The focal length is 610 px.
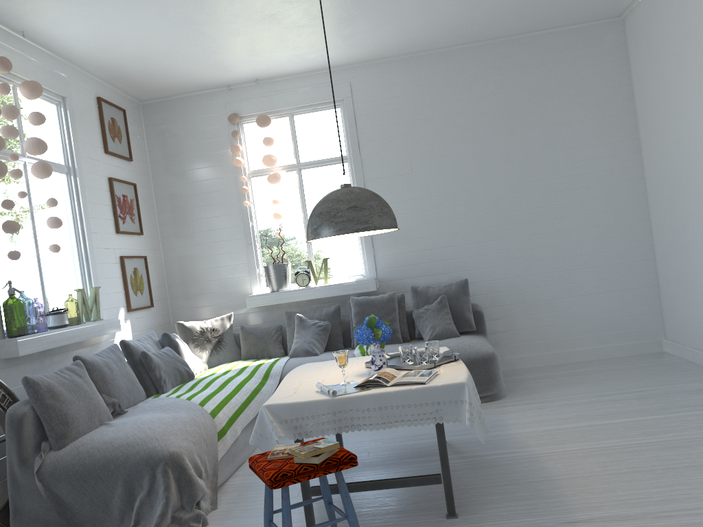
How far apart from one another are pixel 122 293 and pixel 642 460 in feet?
16.1

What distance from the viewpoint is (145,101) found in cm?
723

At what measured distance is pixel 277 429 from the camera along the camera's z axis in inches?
126

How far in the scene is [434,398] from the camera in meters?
3.19

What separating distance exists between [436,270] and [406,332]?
2.94 ft

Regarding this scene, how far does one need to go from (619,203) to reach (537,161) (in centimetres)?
100

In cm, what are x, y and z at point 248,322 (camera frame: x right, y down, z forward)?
(-122, 57, 719)

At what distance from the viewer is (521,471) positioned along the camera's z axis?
3758mm

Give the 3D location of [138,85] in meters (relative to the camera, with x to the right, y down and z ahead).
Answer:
(-2.33, -2.07, 6.66)

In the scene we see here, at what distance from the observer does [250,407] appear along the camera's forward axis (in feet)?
16.8

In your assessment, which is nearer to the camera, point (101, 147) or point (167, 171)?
point (101, 147)

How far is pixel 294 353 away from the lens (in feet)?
20.6

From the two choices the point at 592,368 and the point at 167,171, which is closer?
the point at 592,368

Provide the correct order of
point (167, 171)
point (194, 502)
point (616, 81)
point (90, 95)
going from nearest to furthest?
point (194, 502) → point (90, 95) → point (616, 81) → point (167, 171)

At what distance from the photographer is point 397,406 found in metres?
3.20

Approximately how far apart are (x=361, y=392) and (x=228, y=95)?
16.2 ft

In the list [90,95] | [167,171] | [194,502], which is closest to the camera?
[194,502]

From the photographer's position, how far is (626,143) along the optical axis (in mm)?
6673

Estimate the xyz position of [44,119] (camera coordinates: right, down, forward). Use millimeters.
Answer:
(-2504, -1271, 4973)

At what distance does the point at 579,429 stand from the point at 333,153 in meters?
4.14

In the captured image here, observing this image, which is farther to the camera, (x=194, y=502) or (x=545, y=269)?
(x=545, y=269)

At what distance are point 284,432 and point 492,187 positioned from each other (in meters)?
4.48

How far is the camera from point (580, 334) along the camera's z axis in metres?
6.79
